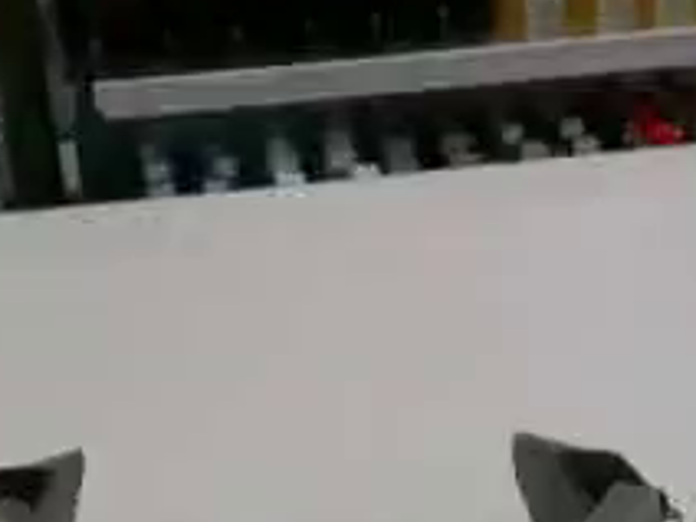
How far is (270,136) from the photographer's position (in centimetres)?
133.5

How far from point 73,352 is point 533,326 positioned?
0.689 ft

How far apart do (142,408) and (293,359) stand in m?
0.072

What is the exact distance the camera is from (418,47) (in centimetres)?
114.8

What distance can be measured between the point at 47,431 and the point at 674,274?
1.014ft

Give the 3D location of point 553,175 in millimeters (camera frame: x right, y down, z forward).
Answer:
(122, -52, 663)

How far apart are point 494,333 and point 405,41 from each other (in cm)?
71.1

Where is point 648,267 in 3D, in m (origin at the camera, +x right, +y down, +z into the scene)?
(0.148, 0.003, 0.551)

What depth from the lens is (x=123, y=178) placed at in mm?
1194

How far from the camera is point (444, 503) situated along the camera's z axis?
39.0cm

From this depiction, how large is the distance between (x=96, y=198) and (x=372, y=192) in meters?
0.546

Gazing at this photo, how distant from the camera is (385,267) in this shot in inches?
22.03

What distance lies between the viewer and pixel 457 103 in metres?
1.387

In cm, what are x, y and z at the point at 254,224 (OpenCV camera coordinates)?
(-5.4, -2.1, 61.6)

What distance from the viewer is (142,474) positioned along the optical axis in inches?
16.14

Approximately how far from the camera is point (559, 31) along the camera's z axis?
1172 millimetres

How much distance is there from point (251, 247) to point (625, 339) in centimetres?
20.5

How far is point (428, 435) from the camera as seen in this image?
428 millimetres
